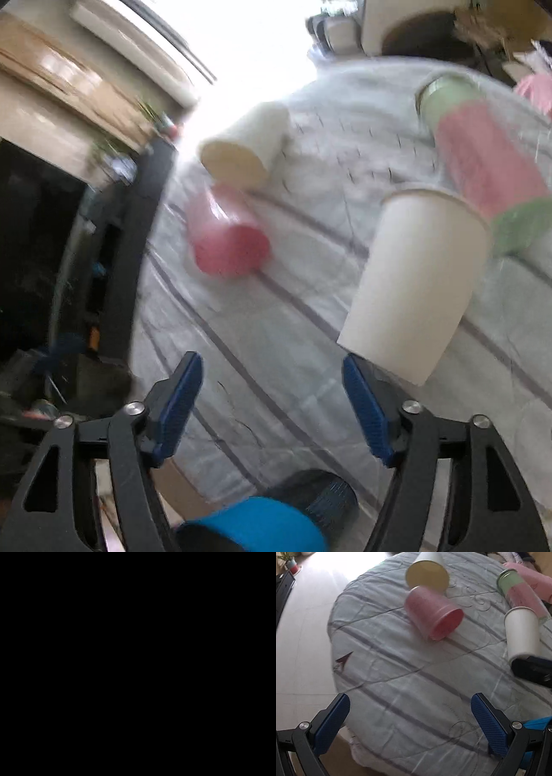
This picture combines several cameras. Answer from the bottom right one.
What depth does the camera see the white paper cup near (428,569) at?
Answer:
191 mm
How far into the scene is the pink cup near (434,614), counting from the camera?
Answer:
171 mm
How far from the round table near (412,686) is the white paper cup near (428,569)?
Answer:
176 mm
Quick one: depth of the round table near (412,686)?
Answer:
193 mm
